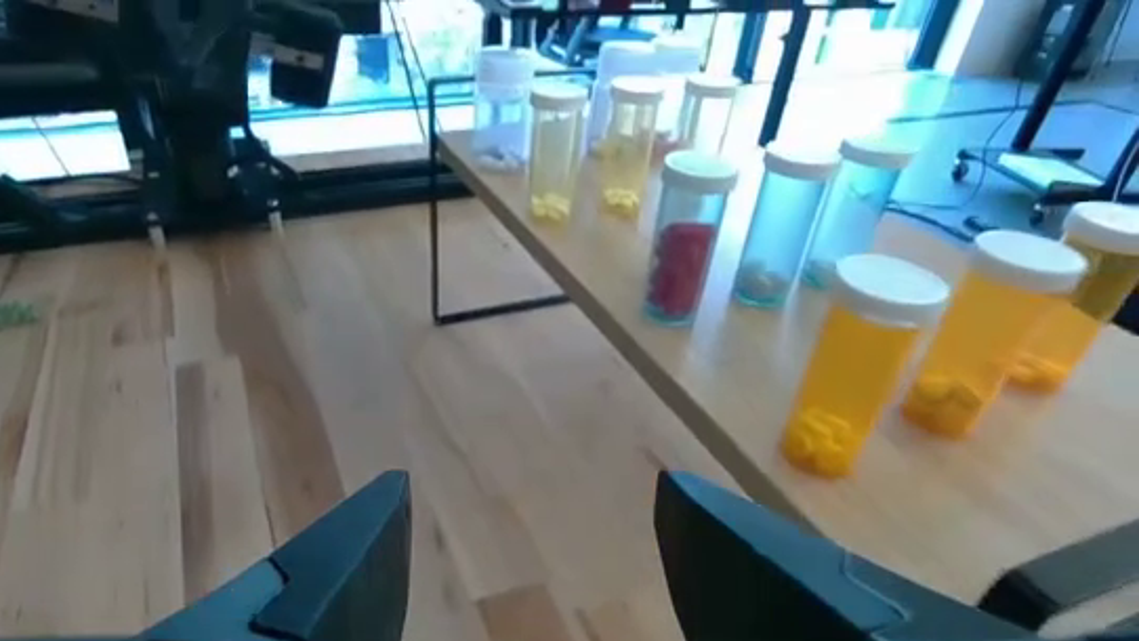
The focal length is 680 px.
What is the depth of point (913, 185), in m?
3.103
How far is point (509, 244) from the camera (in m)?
0.642
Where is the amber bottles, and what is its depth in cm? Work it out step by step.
Location: (854, 356)
Edge pixels: (797, 467), (901, 261)
Apparent span = sqrt((901 - 797)^2 + (467 - 261)^2) = 231 px
Actual span ≈ 6.5 cm
Distance = focal length * actual span / apparent span = 680 * 6.5 / 231 = 19.1 cm
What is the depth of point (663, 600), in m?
0.338
